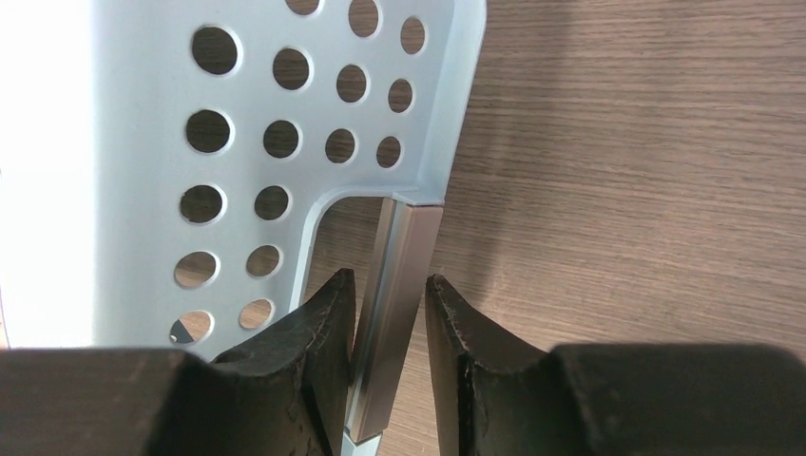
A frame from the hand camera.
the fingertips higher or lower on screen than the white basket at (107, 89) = lower
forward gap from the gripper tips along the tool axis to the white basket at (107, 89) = 0.7 cm
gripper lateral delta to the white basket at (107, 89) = left: 6.6 cm
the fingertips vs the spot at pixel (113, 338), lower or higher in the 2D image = higher
